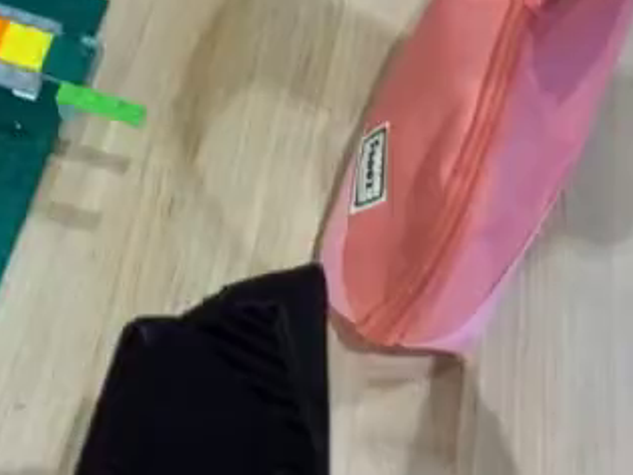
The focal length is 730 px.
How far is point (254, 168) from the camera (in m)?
0.340
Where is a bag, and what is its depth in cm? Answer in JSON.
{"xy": [481, 113], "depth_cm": 27.0}
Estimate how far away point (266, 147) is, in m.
0.345
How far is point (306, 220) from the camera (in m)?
0.337
